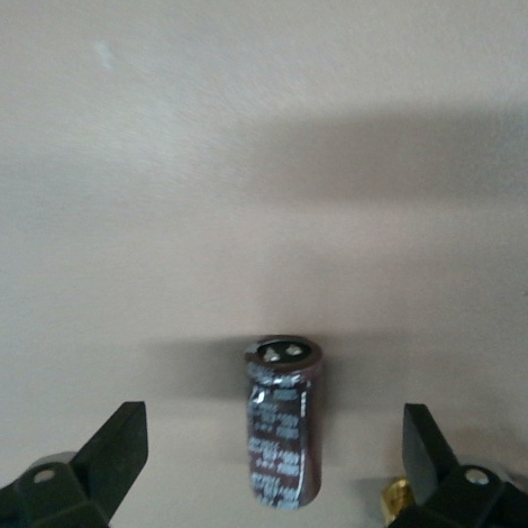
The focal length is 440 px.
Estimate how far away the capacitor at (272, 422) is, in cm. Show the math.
Physical size ~ 2.7 cm
Opposite edges: (247, 422), (320, 422)
Size in pixels = 320 - 247 = 73 px
Depth = focal length * physical size / size in pixels = 440 * 2.7 / 73 = 16.3 cm
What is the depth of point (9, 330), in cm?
19.0
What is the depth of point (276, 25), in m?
0.150
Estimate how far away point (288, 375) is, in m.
0.153
